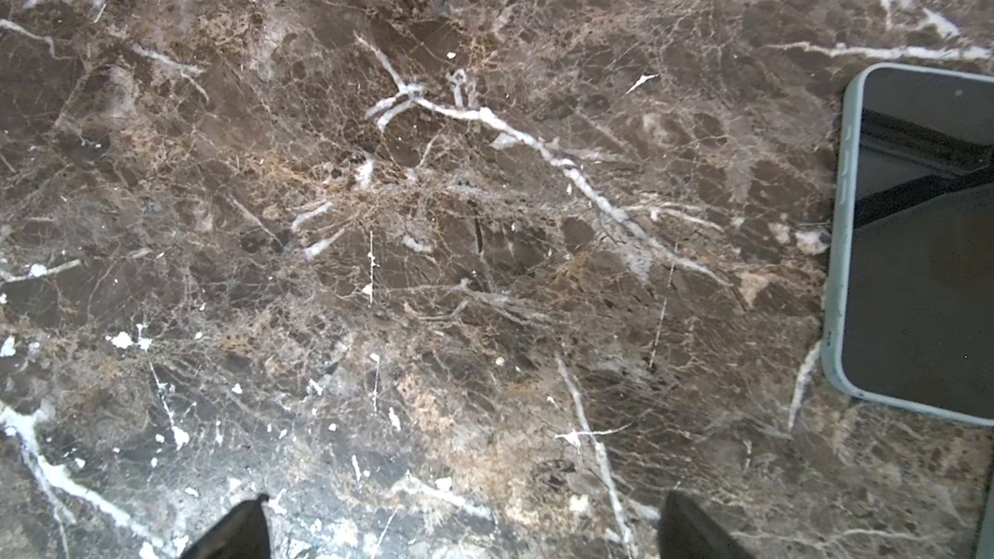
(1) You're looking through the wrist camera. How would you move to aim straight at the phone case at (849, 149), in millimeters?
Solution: right 186 / up 40
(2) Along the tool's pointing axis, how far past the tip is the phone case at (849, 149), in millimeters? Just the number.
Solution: 148
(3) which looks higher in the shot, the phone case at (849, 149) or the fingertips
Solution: the phone case at (849, 149)
